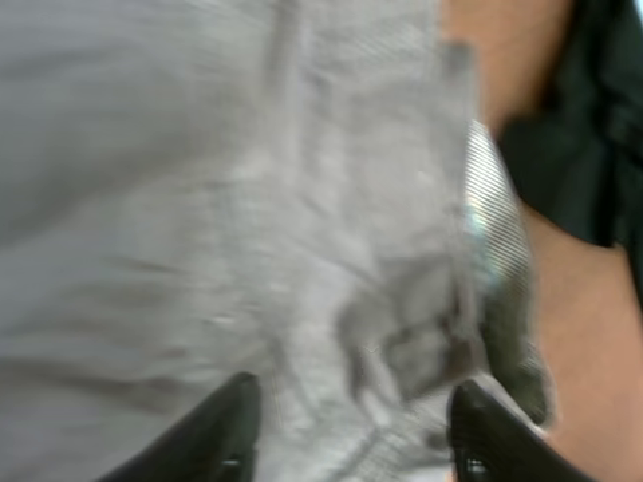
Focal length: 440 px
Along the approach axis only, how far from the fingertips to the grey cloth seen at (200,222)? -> Roughly 11.9 centimeters.
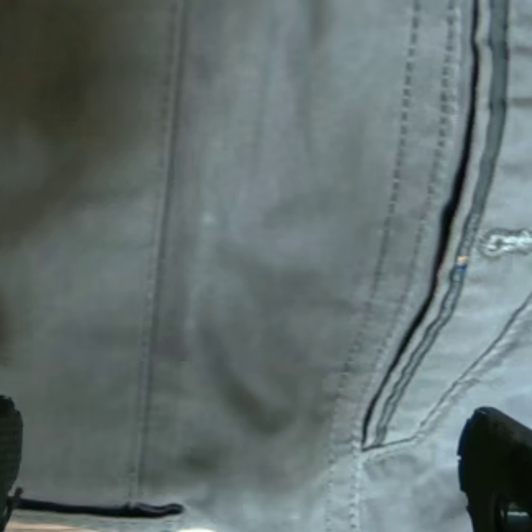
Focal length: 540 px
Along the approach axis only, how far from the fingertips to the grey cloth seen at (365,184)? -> Roughly 6.1 centimeters.
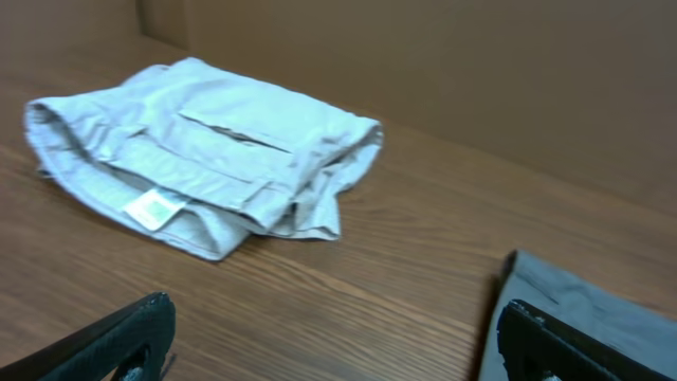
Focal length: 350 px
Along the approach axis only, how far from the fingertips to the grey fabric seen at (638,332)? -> Roughly 13.2 centimeters.
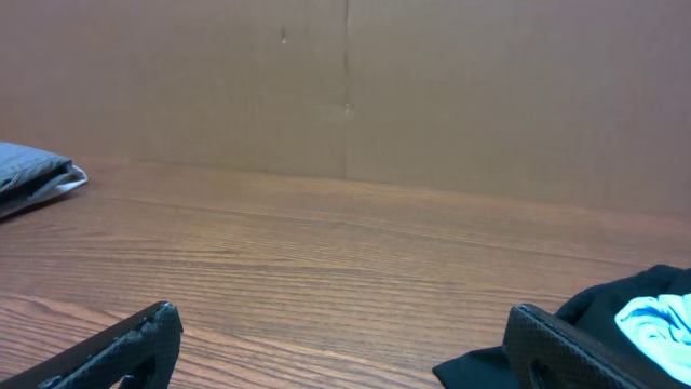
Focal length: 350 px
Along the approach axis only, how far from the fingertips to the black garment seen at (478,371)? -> Roughly 12.9 centimeters.
